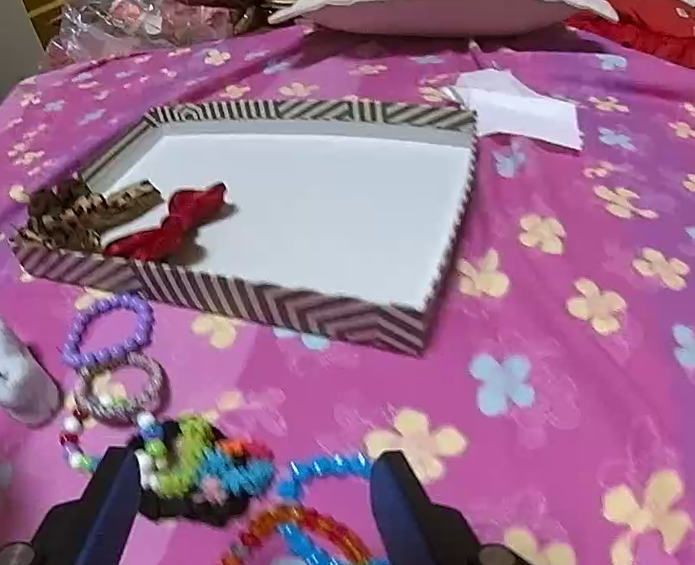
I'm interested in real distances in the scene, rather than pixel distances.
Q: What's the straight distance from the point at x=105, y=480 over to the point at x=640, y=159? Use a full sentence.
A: The distance of the point at x=105, y=480 from the point at x=640, y=159 is about 46.8 cm.
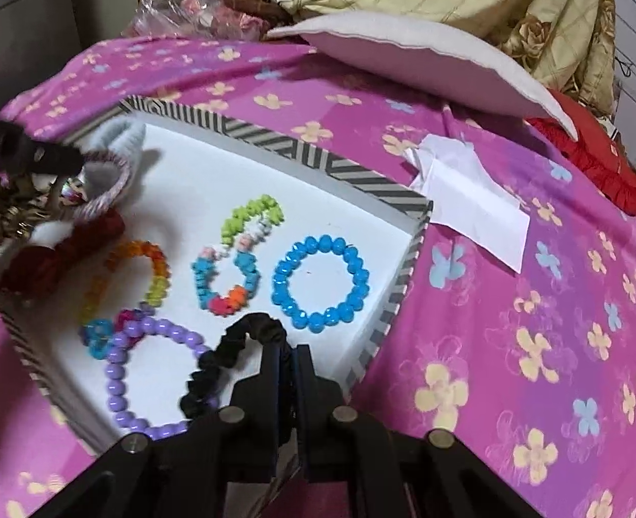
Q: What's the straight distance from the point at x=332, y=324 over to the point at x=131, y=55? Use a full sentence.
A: The distance of the point at x=332, y=324 from the point at x=131, y=55 is about 69.1 cm.
